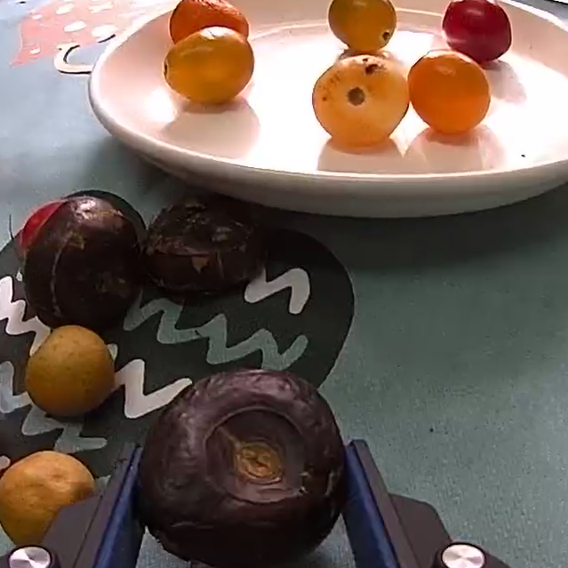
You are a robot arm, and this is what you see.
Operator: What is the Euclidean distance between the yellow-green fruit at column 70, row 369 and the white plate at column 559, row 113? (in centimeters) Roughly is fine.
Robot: I'd say 24 cm.
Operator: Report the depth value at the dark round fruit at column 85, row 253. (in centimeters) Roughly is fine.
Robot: Somewhere near 16 cm.
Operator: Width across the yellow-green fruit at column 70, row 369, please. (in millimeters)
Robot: About 24 mm, judging by the image.
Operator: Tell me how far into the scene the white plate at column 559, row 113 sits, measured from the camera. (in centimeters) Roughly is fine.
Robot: About 22 cm from the camera.
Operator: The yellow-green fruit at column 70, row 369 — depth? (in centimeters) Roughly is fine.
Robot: Looks like 15 cm.
